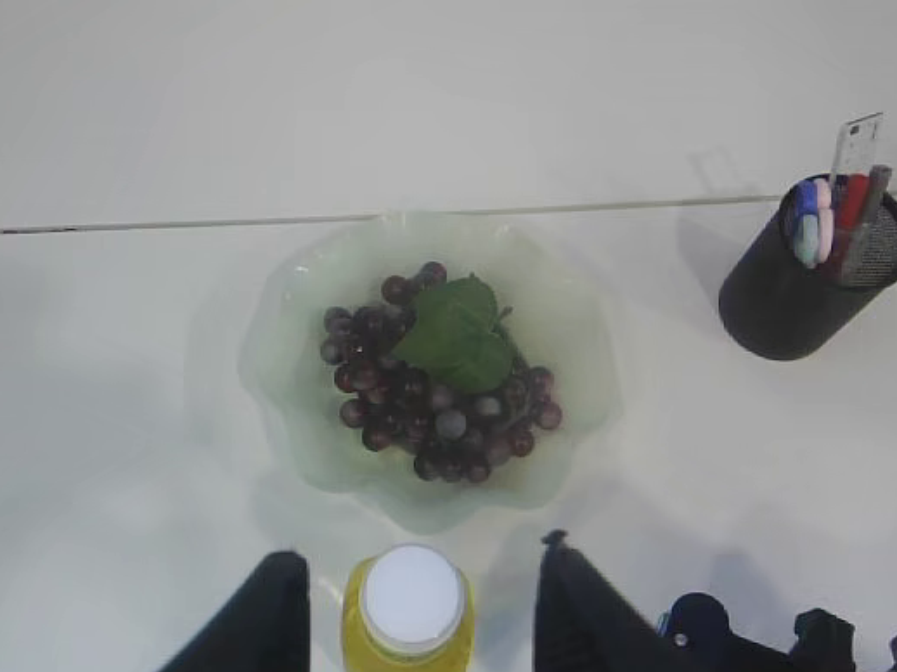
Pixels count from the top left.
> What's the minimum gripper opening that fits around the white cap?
40 millimeters
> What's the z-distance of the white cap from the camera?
326 millimeters
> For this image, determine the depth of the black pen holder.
511 millimeters
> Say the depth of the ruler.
508 millimeters
